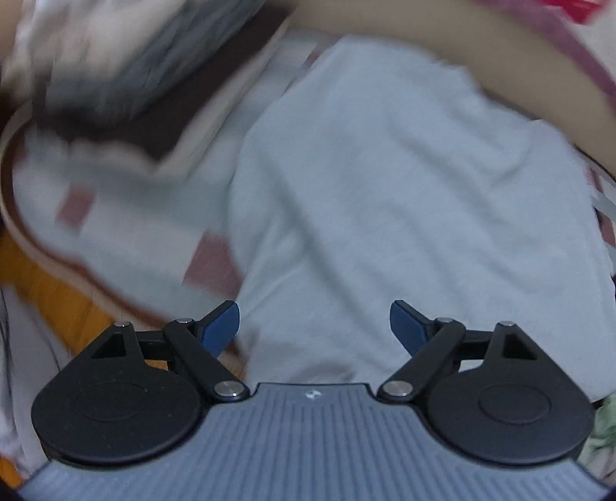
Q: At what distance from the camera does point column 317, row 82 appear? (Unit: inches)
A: Maybe 13.6 inches.
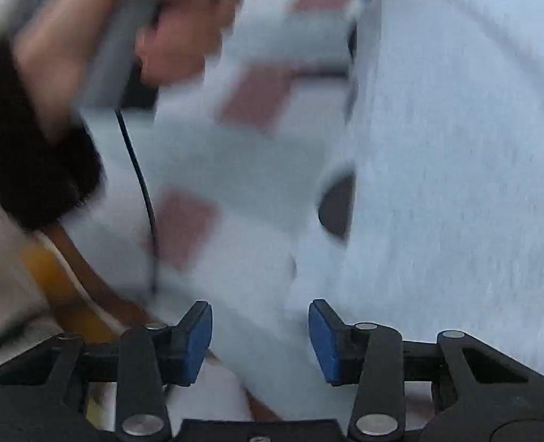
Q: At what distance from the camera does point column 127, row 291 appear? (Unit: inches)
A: Maybe 10.7 inches.
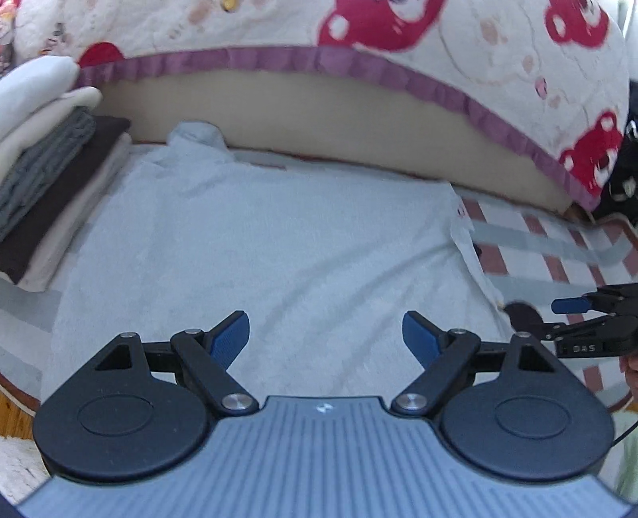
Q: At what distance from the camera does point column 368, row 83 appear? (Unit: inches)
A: Maybe 17.3 inches.
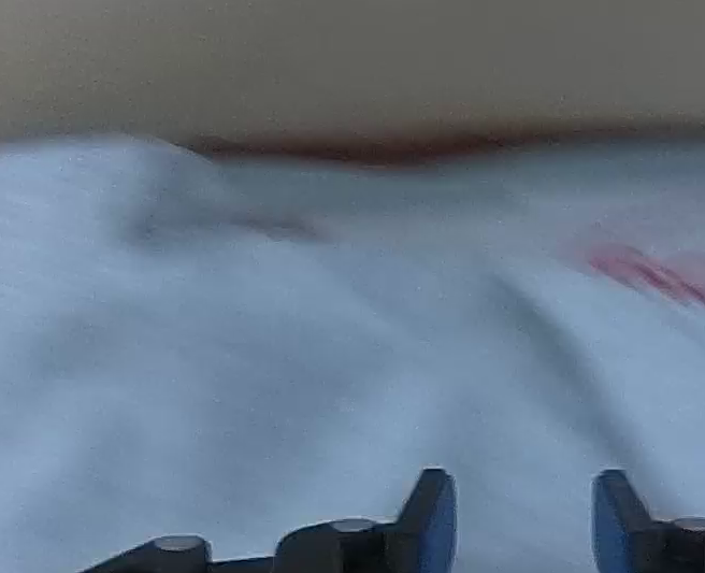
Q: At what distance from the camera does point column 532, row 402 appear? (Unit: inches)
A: Maybe 8.5 inches.
